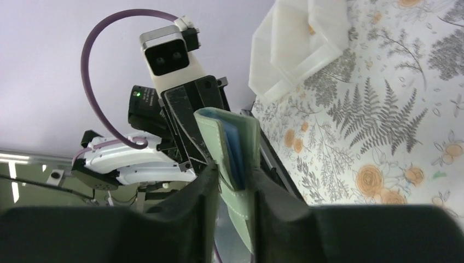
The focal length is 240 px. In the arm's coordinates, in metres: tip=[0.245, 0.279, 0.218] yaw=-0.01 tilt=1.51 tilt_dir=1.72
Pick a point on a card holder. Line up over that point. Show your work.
Card holder: at (231, 194)
Spot straight below the gripper: (232, 163)
Error right in the picture ≈ -0.018 m
Error up in the picture ≈ -0.015 m
Picture right, in the arm's axes = (cos(yaw), sin(yaw)) = (cos(-0.01), sin(-0.01)) = (1.000, -0.010)
Picture up, in the arm's axes = (-sin(yaw), cos(yaw)) = (0.010, 1.000)
Move = error right × picture right + error up × picture up = -0.018 × (1.000, -0.010) + (-0.015) × (0.010, 1.000) = (-0.018, -0.015) m
Target = tip + move = (0.245, 0.279) + (-0.018, -0.015) = (0.227, 0.264) m
Distance to move = √((-0.018)² + (-0.015)²) = 0.023 m
Lined up to begin with (within 0.02 m)? 0.023 ≥ 0.02, so no
